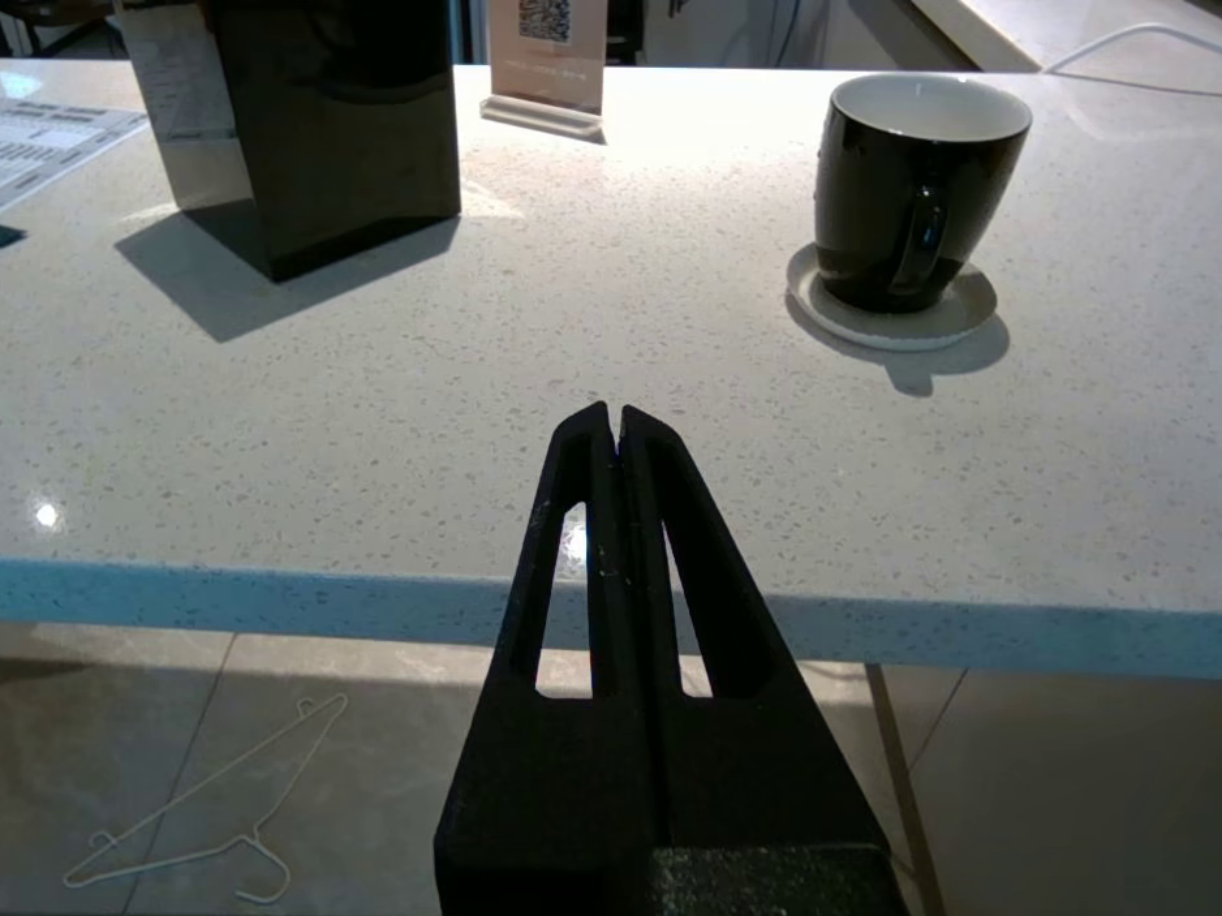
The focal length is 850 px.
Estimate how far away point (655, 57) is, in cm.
172.0
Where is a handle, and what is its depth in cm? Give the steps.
Position in the image: (925, 216)
Opposite edges: (909, 293), (934, 188)
Span in pixels = sqrt((934 - 909)^2 + (293 - 188)^2) = 108 px
Actual span: about 5.0 cm
Depth = focal length * actual span / span in pixels = 850 * 5.0 / 108 = 39.4 cm
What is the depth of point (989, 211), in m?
0.41
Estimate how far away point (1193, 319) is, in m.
0.45
